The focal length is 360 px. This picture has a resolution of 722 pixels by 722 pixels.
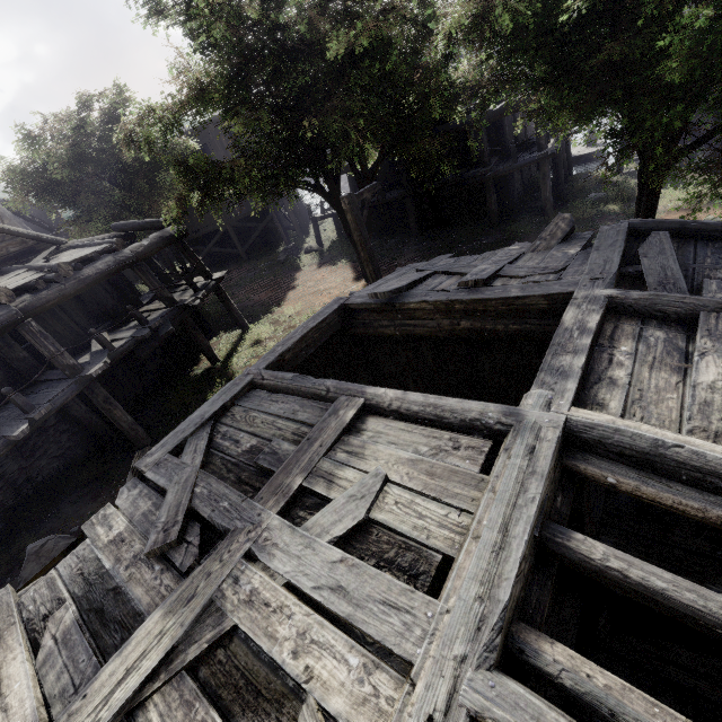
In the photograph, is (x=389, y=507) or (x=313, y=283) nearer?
(x=389, y=507)

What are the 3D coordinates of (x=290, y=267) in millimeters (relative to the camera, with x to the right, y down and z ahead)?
(-4431, -5849, 22688)

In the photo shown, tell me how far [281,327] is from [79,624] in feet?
41.8

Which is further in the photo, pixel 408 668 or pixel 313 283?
pixel 313 283

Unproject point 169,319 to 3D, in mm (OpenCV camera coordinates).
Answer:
(-6791, -1462, 12820)

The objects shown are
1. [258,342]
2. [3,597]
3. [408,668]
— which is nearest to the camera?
[408,668]

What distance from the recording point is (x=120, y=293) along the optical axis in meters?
13.9

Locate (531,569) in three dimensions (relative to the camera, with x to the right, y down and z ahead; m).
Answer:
(1.26, 1.54, 2.67)

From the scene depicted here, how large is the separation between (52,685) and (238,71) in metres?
12.9

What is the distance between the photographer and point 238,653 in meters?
2.69

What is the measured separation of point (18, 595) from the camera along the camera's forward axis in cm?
450

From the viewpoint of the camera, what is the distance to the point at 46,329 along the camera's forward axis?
11.6 meters

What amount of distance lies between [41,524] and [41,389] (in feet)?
11.8

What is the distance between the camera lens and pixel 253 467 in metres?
4.35

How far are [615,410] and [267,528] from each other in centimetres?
343

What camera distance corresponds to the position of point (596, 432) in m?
3.12

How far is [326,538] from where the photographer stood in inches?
122

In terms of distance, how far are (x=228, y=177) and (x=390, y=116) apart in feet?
20.4

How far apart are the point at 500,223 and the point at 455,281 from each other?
44.7 ft

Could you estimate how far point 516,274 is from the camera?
575 centimetres

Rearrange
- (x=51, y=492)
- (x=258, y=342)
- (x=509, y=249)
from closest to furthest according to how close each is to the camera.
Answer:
(x=509, y=249) < (x=51, y=492) < (x=258, y=342)

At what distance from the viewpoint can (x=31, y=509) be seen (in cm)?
945

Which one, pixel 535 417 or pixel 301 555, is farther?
pixel 535 417
